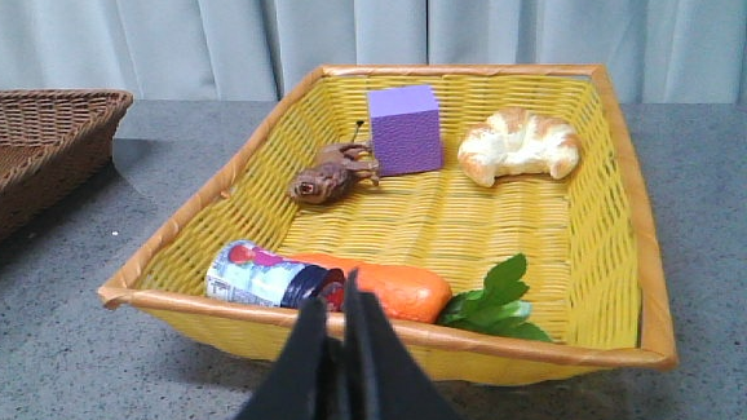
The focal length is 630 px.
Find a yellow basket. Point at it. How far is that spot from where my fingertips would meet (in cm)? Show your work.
Where the fingertips would meet: pixel (345, 345), depth ≈ 11.7 cm
Yellow basket: pixel (582, 228), depth ≈ 44.5 cm
Ahead = object depth - fingertip depth = 44.5 - 11.7 = 32.8 cm
Right of the fingertips ≈ 17.3 cm
Down from the fingertips ≈ 0.8 cm
Total distance = √(ahead² + right² + down²) = √(32.8² + 17.3² + 0.8²) = 37.1 cm
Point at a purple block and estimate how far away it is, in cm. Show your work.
Pixel: (403, 114)
Edges: (401, 87), (410, 171)
Apparent size = √((410 - 401)² + (171 - 87)²) = 84 px
Physical size ≈ 7.9 cm
Distance from the camera = focal length · physical size / apparent size = 630 · 7.9 / 84 = 59.2 cm
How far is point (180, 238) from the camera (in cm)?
41.5
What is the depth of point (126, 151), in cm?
71.0
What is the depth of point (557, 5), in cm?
69.0
